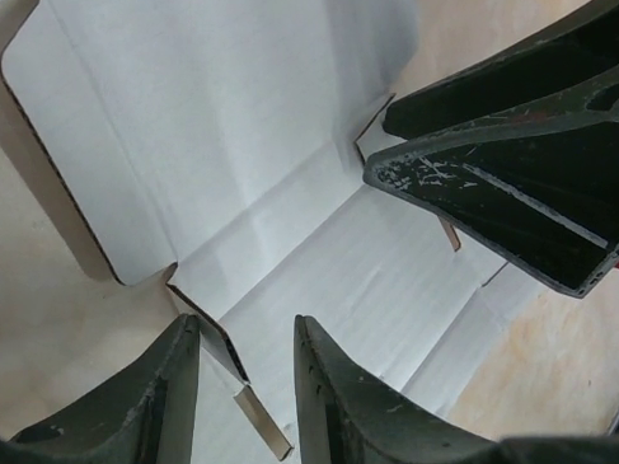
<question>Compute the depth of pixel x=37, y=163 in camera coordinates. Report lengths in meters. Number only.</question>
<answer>0.127</answer>
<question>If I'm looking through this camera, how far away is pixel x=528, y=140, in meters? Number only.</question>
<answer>0.167</answer>
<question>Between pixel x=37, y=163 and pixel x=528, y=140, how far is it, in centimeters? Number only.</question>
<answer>13.5</answer>
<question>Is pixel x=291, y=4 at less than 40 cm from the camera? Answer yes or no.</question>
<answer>Yes.</answer>
